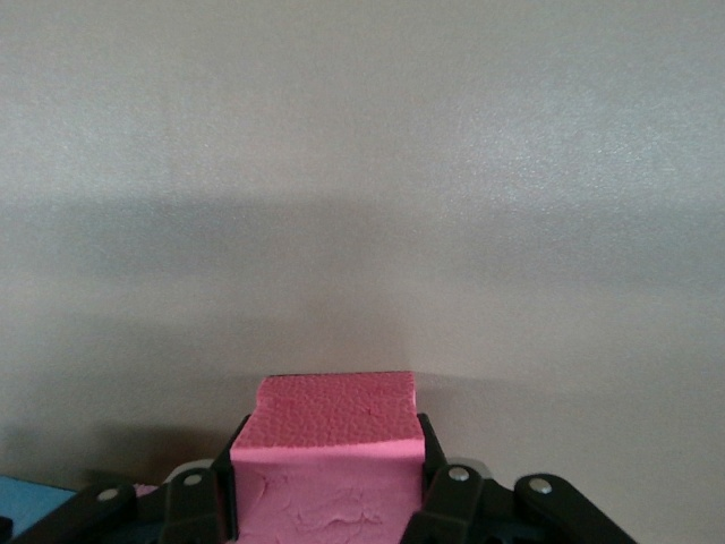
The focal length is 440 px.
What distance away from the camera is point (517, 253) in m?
0.166

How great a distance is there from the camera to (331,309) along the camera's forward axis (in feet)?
0.559

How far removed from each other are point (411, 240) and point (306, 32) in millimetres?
84

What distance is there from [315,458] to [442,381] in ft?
0.237

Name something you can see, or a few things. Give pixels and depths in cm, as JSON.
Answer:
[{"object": "pink block", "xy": [329, 470], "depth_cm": 11.9}]

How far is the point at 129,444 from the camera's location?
18.5cm

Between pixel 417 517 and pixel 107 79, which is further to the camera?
pixel 107 79

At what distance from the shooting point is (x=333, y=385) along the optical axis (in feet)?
0.525

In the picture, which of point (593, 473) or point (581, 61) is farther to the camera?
point (593, 473)

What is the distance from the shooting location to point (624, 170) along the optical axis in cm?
16.0

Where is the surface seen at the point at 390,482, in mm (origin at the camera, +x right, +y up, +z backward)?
(7, -57, -120)

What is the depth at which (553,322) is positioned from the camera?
0.558 ft

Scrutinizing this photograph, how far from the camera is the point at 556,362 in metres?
0.173

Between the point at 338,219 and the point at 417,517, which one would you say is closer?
the point at 417,517

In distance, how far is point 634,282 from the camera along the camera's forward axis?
0.545 ft

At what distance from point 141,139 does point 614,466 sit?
22.9 cm

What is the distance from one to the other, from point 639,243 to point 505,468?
104 millimetres

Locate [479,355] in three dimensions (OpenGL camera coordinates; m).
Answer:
(0.045, -0.032, -0.173)
